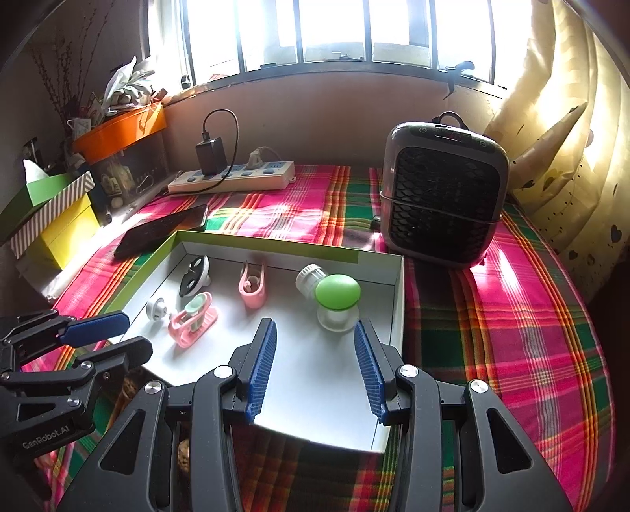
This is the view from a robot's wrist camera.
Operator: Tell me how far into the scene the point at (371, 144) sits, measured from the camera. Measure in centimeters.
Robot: approximately 45.0 cm
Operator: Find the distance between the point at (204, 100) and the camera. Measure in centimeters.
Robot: approximately 44.2 cm
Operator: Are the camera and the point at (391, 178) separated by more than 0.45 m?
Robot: nope
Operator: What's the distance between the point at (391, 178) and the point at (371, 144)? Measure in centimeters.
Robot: approximately 31.3 cm
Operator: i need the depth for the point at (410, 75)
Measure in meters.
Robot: approximately 0.340 m
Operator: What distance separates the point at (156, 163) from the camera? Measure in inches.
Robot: approximately 19.6 in
